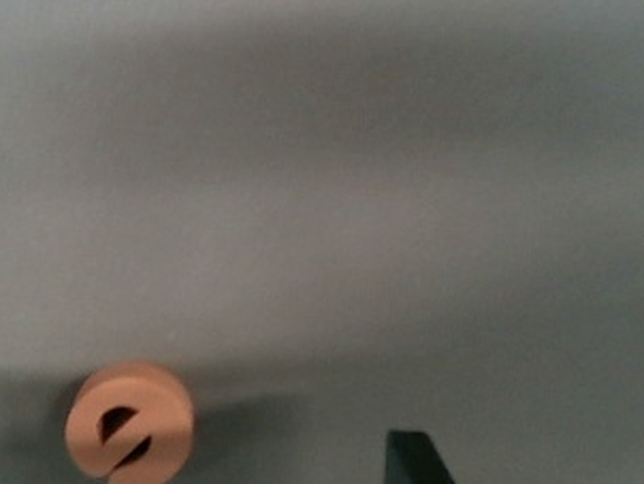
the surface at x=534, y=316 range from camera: 18.0 cm.
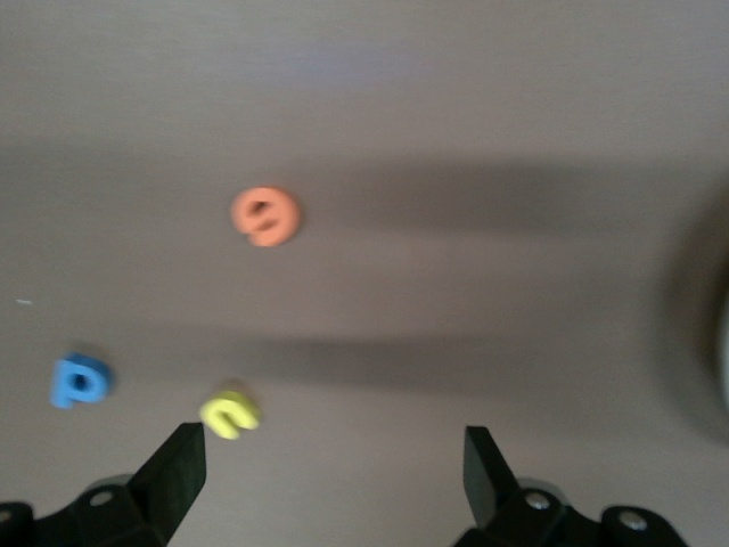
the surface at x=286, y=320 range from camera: 22.4 cm.
